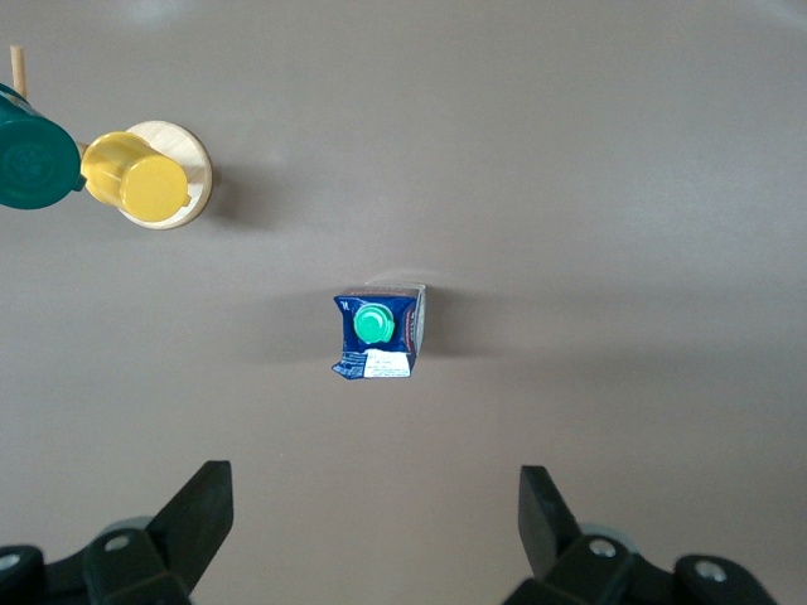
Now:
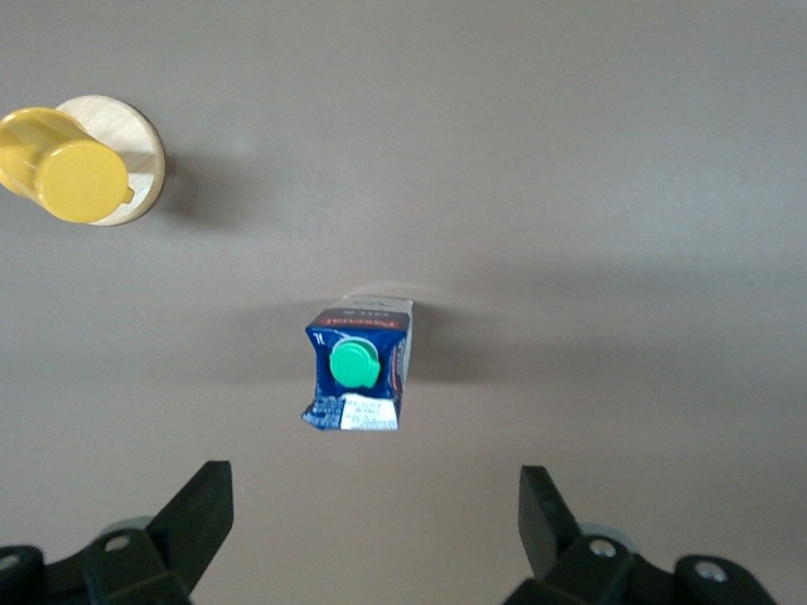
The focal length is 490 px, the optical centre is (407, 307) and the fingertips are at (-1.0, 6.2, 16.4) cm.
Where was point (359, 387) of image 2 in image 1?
[378, 342]
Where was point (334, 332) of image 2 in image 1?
[357, 300]
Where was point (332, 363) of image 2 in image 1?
[356, 324]
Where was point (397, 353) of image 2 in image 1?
[411, 321]
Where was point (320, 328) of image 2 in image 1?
[346, 297]
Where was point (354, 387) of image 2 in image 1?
[374, 343]
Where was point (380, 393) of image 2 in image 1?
[395, 348]
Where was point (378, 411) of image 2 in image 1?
[394, 362]
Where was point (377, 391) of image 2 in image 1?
[393, 345]
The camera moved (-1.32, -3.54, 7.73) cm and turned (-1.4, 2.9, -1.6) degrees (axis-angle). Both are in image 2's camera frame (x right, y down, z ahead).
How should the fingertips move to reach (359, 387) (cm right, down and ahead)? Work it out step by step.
In image 1: (378, 342)
Lens distortion: small
With the camera's turn undone = (378, 342) rotated by (1.4, -2.9, 1.6) degrees = (352, 329)
Parallax in y = 329 - 387 = -58 px
Pixels from centre = 329 - 307 = 22 px
Depth = (focal length * move down - pixels from centre * move ahead) / parallax = (490 * (-3.54) - 22 * 7.73) / (-58) = (-1734.6 - 170.06) / (-58) = -1904.66 / (-58) = 32.8 cm
Right of the camera = (x - centre x) * depth / focal length = (359 - 407) * 32.8 / 490 = -3.2 cm
Down from the camera = (y - centre y) * depth / focal length = (387 - 307) * 32.8 / 490 = 5.4 cm
Offset = (right, down, depth) - fingertips = (-3.2, 5.4, 32.8) - (-1.0, 6.2, 16.4) = (-2.2, -0.8, 16.4) cm
If I closed now, would that point be between the fingertips? no
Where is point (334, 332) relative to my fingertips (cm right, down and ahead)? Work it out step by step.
In image 1: (357, 300)
Lens distortion: small
With the camera's turn undone = (357, 300) rotated by (1.4, -2.9, 1.6) degrees = (332, 286)
Parallax in y = 286 - 332 = -46 px
Pixels from centre = 286 - 307 = -21 px
Depth = (focal length * move down - pixels from centre * move ahead) / parallax = (490 * (-3.54) - (-21) * 7.73) / (-46) = (-1734.6 - (-162.33)) / (-46) = -1572.27 / (-46) = 34.2 cm
Right of the camera = (x - centre x) * depth / focal length = (334 - 407) * 34.2 / 490 = -5.1 cm
Down from the camera = (y - centre y) * depth / focal length = (332 - 307) * 34.2 / 490 = 1.7 cm
Offset = (right, down, depth) - fingertips = (-5.1, 1.7, 34.2) - (-1.0, 6.2, 16.4) = (-4.1, -4.5, 17.8) cm
If I closed now, would that point be between the fingertips? no
